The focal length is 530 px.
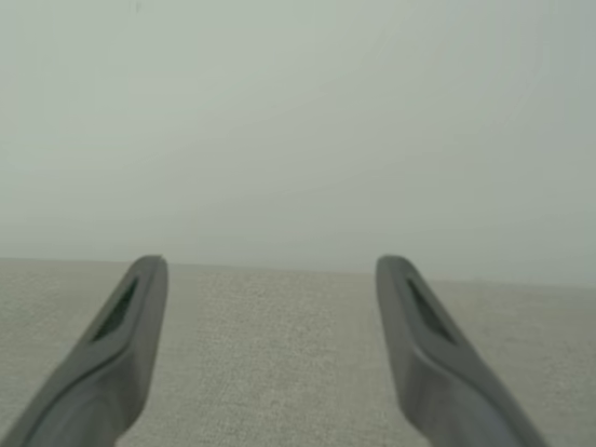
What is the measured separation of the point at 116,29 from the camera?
2.085 ft

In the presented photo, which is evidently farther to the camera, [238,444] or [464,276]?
[464,276]

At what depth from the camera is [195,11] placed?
60.8 cm

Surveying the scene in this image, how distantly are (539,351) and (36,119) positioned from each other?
0.667 meters

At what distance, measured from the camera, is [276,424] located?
0.296m

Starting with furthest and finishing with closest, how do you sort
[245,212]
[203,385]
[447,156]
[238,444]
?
[245,212] → [447,156] → [203,385] → [238,444]

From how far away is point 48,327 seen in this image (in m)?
0.408

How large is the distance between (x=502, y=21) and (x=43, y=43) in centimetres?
54.6

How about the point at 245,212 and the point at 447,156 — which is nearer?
the point at 447,156

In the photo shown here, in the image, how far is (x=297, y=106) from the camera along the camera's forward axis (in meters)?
0.623

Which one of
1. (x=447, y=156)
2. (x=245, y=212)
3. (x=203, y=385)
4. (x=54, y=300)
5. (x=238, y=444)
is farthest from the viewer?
(x=245, y=212)

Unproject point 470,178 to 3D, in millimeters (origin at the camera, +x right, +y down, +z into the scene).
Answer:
(194, -51, 612)

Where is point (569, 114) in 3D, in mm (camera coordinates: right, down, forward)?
(281, -113, 567)

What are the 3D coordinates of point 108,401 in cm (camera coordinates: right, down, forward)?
(-2.9, 2.7, 7.7)

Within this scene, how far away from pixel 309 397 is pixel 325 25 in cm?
41.9

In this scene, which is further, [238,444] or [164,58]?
[164,58]

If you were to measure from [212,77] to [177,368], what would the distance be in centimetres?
39.5

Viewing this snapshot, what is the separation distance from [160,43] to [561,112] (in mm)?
456

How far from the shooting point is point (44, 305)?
1.468ft

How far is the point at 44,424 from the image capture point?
0.225 ft

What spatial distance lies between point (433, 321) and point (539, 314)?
0.356m

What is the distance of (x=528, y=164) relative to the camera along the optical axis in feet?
1.945

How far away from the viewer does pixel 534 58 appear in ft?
1.819
